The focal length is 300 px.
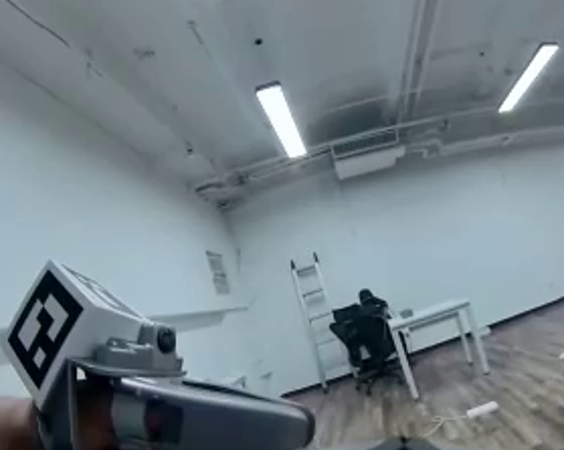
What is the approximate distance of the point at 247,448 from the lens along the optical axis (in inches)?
5.38

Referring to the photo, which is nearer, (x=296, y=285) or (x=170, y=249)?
(x=170, y=249)

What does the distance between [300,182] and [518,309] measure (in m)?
3.89

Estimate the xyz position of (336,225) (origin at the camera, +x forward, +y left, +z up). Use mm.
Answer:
(4552, -788, 10)

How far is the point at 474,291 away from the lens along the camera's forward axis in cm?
363.4

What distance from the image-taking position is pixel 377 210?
440.2 centimetres

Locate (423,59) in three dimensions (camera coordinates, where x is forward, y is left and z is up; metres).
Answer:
(3.066, -1.404, 1.936)

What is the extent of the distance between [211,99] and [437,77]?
279.8cm

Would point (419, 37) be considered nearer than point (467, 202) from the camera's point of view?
Yes

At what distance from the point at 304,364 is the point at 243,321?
3.504 feet

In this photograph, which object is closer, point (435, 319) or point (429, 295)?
point (435, 319)

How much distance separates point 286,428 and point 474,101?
5.32 meters

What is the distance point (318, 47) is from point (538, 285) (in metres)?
4.28

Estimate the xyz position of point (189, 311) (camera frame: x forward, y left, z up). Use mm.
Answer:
(3241, 990, -854)

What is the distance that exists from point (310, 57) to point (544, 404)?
3.67m

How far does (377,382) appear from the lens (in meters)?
3.32

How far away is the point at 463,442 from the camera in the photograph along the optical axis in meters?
1.30

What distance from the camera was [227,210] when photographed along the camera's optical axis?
518.0 cm

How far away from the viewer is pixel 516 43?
115.77 inches

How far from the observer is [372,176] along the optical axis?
4.55 metres

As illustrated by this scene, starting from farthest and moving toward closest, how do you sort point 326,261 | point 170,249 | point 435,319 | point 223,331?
point 326,261 → point 223,331 → point 170,249 → point 435,319

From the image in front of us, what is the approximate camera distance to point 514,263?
138.33 inches

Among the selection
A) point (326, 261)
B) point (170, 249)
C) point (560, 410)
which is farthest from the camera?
point (326, 261)
